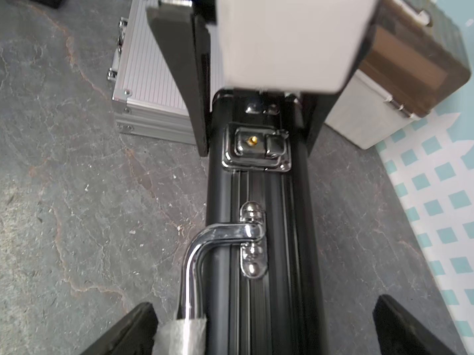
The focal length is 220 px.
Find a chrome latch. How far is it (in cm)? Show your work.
Position in the image: (257, 145)
Edge pixels: (224, 145), (289, 150)
Size in the image = √((289 − 224)² + (150 − 145)²) = 65 px
True size ≈ 3.8 cm
Distance from the camera = focal length × true size ÷ size in the image = 220 × 3.8 ÷ 65 = 12.9 cm
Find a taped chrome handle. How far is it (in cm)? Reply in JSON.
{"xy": [224, 234], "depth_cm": 10.4}
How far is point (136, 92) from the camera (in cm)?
27.8
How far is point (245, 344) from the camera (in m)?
0.094
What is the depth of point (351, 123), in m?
0.471
